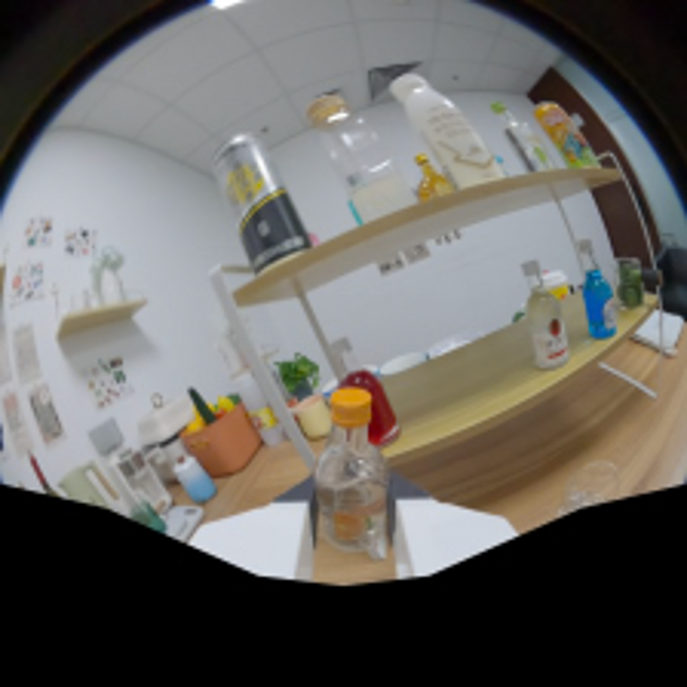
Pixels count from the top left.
> Tell me which of the orange pot at (225, 440) and the red rounded container at (381, 412) sits nearer to the lens.
the red rounded container
> What is the true 3D distance from point (265, 443) to the white labelled bottle at (550, 332)?
~758 millimeters
> how much farther is the wooden counter at (507, 446) compared to the beer can at (271, 216)
~143 millimeters
> I'm wondering how far the beer can at (271, 216) is from the small green plant at (295, 372).
~1284 millimeters
> The small green plant at (295, 372) vs the wall shelf at (415, 219): is the first one farther from the camera? Return a boolean.
true
> Tell me which of the white labelled bottle at (550, 332) and point (213, 553) sits nearer to the lens.
point (213, 553)
> Say which is more distant from the camera: point (516, 228) or point (449, 216).
point (516, 228)
